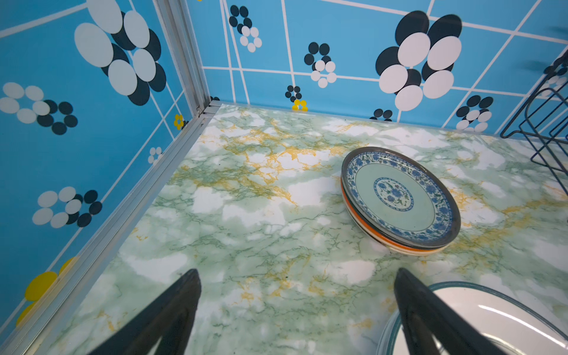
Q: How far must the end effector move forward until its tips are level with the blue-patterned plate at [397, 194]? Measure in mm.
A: 163
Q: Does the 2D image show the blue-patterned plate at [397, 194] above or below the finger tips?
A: above
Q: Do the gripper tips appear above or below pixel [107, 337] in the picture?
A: above
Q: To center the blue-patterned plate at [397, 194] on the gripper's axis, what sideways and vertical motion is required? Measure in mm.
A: right: 141 / down: 65
